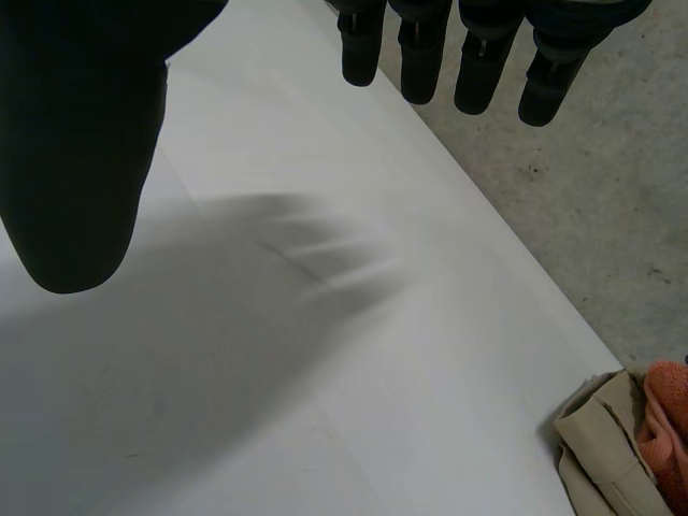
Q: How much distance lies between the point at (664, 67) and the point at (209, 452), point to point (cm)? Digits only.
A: 65.1
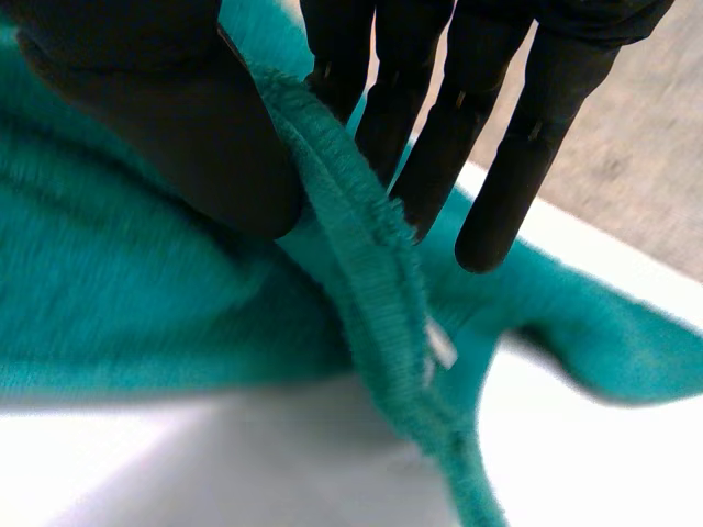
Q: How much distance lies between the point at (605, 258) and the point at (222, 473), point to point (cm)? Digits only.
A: 42.5
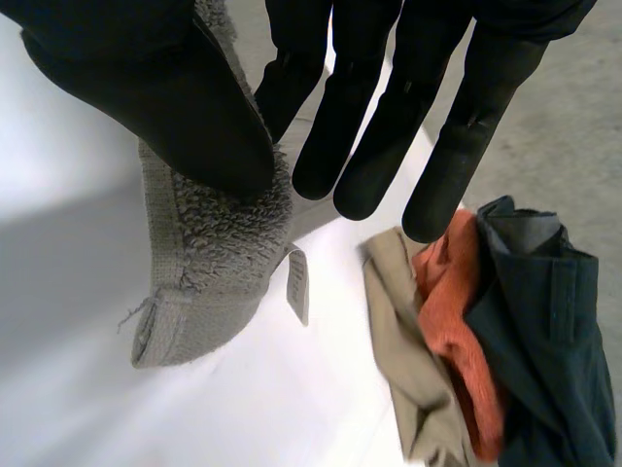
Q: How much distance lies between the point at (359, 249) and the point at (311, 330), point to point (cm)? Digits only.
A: 11.8
